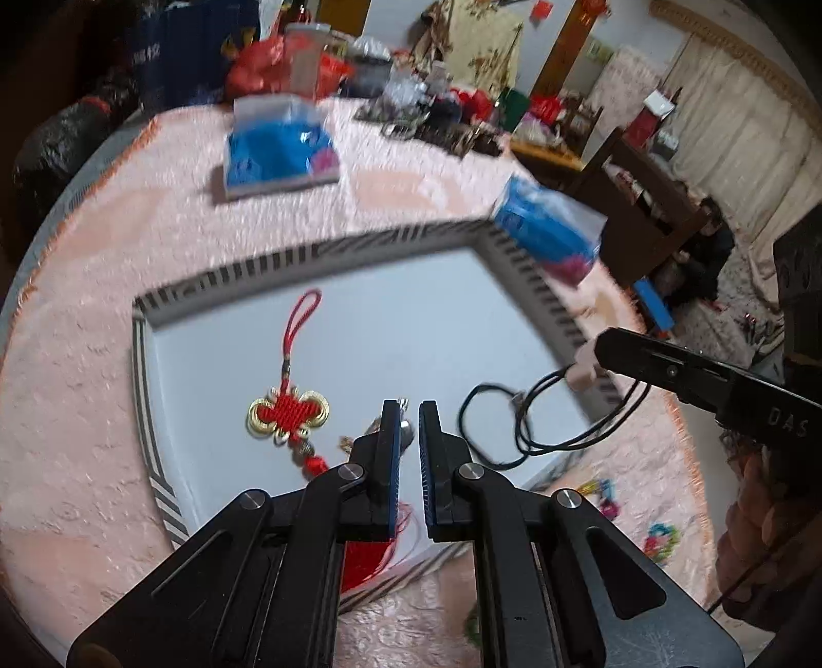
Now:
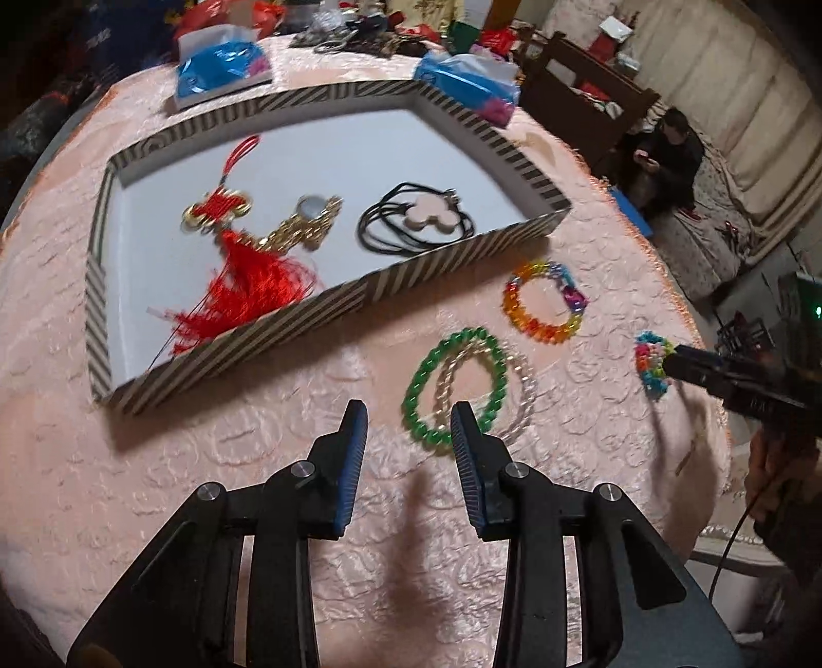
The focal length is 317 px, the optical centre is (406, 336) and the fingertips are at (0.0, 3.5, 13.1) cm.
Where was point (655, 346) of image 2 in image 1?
[664, 537]
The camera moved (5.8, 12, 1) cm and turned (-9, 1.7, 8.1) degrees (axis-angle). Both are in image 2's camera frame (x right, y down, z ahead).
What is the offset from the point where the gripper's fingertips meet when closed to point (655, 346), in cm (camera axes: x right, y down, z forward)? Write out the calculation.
In image 1: (664, 537)
Lens distortion: too large to triangulate
Depth ≈ 20.4 cm
Right of the camera ≈ 20.8 cm
Down from the camera ≈ 0.8 cm
From the fingertips = (right, down, depth) - fingertips = (20.8, 0.8, 20.4) - (0.0, 3.5, 13.1) = (20.8, -2.7, 7.3) cm
Would the fingertips close on that exact spot? no
